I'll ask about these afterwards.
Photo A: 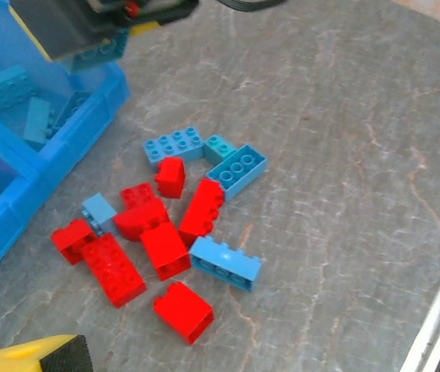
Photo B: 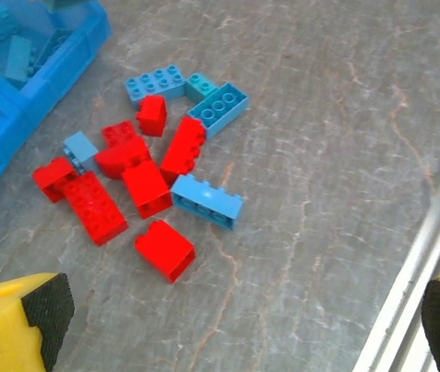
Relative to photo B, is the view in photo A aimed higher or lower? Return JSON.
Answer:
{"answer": "higher"}
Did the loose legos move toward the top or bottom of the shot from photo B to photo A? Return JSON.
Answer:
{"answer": "bottom"}
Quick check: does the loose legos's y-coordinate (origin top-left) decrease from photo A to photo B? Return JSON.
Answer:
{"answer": "yes"}
